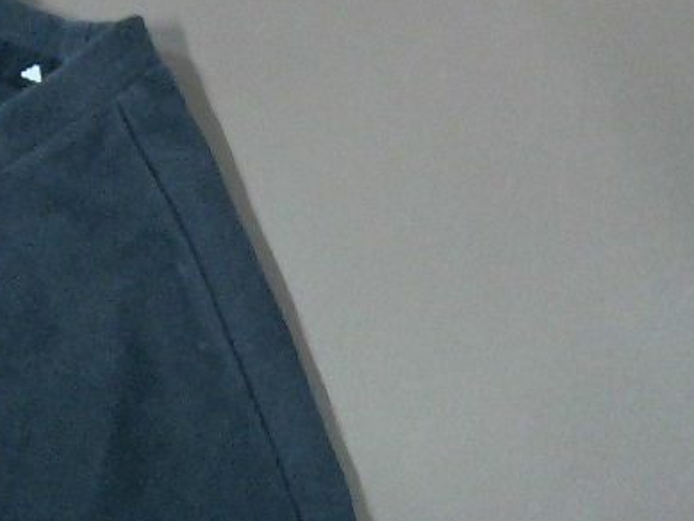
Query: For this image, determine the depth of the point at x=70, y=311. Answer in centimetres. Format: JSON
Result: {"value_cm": 19.6}
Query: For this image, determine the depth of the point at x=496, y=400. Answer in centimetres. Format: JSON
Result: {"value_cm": 17.8}
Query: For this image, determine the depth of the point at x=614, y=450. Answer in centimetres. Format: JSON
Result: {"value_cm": 17.3}
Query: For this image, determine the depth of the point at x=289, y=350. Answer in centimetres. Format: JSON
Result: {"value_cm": 18.6}
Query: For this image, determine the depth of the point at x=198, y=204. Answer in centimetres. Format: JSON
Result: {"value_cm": 20.2}
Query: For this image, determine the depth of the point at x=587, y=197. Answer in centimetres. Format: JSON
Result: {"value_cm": 19.6}
